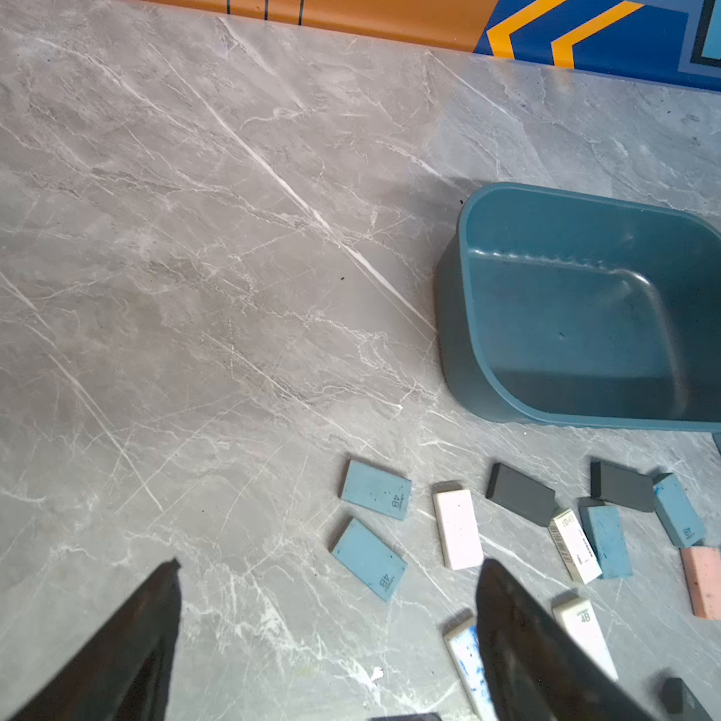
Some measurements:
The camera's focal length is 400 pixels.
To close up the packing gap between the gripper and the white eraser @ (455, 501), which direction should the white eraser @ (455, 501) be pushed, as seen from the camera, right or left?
Left

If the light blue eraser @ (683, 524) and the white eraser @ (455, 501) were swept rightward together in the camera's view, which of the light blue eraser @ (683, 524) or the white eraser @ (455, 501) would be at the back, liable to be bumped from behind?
The white eraser

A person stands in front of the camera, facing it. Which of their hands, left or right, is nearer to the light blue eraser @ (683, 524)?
Left

